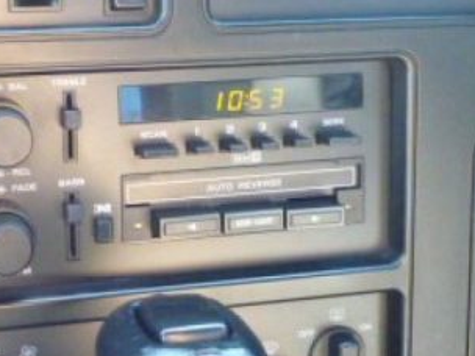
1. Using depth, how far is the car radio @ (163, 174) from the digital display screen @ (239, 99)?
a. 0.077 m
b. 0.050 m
b.
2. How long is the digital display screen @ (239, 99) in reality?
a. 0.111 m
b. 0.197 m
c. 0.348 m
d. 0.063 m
a.
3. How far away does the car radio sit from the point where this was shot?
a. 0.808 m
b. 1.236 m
a.
